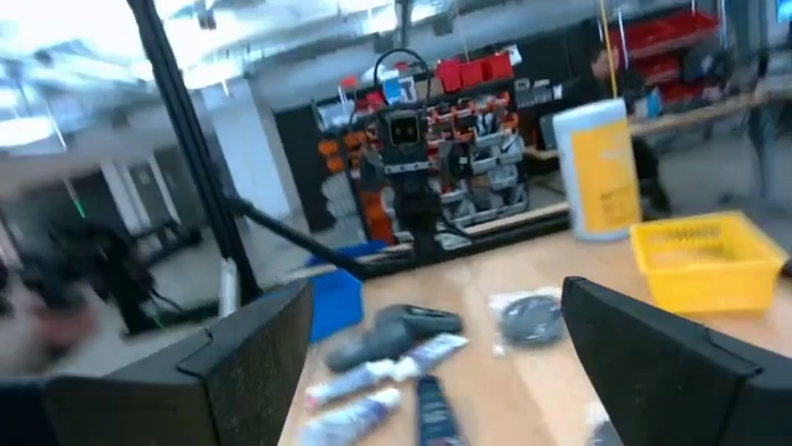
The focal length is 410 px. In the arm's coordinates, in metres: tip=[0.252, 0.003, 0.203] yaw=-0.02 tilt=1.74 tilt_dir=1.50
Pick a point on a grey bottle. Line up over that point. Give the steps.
Grey bottle: at (399, 331)
Where the gripper would land: below the picture
Gap right in the picture ≈ -0.057 m
Gap up in the picture ≈ 0.343 m
Picture right, in the arm's axes = (cos(yaw), sin(yaw)) = (cos(-0.02), sin(-0.02)) = (1.000, -0.020)
Picture up, in the arm's axes = (-sin(yaw), cos(yaw)) = (0.020, 1.000)
Move = gap right * picture right + gap up * picture up = -0.057 * (1.000, -0.020) + 0.343 * (0.020, 1.000) = (-0.050, 0.344) m
Goal = tip + move = (0.252, 0.003) + (-0.050, 0.344) = (0.202, 0.347) m
Length of the move = sqrt((-0.050)^2 + 0.344^2) = 0.348 m
Lined up to begin with (within 0.02 m)? 0.348 >= 0.02, so no
